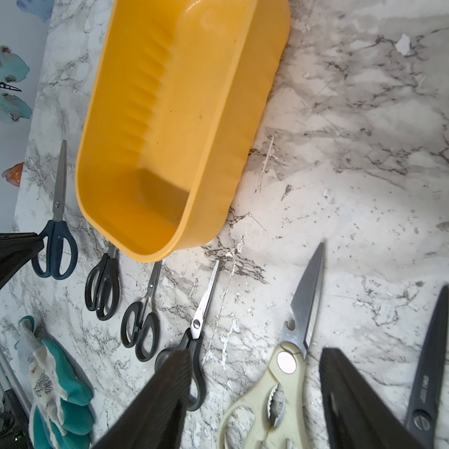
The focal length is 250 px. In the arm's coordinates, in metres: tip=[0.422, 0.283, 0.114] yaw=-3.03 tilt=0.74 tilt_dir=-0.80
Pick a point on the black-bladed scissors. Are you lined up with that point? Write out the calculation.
Black-bladed scissors: pixel (102, 279)
Going straight down, the gripper lands at: (318, 309)
Error right in the image ~ -0.268 m
Error up in the image ~ 0.005 m
Image right, in the arm's axes = (cos(yaw), sin(yaw)) = (cos(-3.03), sin(-3.03)) = (-0.994, -0.111)
Image up, in the arm's axes = (-sin(yaw), cos(yaw)) = (0.111, -0.994)
Move = error right * image right + error up * image up = -0.268 * (-0.994, -0.111) + 0.005 * (0.111, -0.994) = (0.267, 0.025) m
New position = tip + move = (0.422, 0.283) + (0.267, 0.025) = (0.689, 0.308) m
Distance to move = sqrt(0.267**2 + 0.025**2) = 0.268 m
Lined up (within 0.02 m)? 0.268 >= 0.02, so no
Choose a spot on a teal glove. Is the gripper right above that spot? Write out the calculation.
Teal glove: pixel (60, 415)
Going straight down, the gripper lands at: (318, 309)
Error right in the image ~ -0.332 m
Error up in the image ~ -0.159 m
Image right, in the arm's axes = (cos(yaw), sin(yaw)) = (cos(-3.03), sin(-3.03)) = (-0.994, -0.111)
Image up, in the arm's axes = (-sin(yaw), cos(yaw)) = (0.111, -0.994)
Move = error right * image right + error up * image up = -0.332 * (-0.994, -0.111) + (-0.159) * (0.111, -0.994) = (0.312, 0.195) m
New position = tip + move = (0.422, 0.283) + (0.312, 0.195) = (0.734, 0.478) m
Distance to move = sqrt(0.312**2 + 0.195**2) = 0.368 m
Lined up (within 0.02 m)? 0.368 >= 0.02, so no
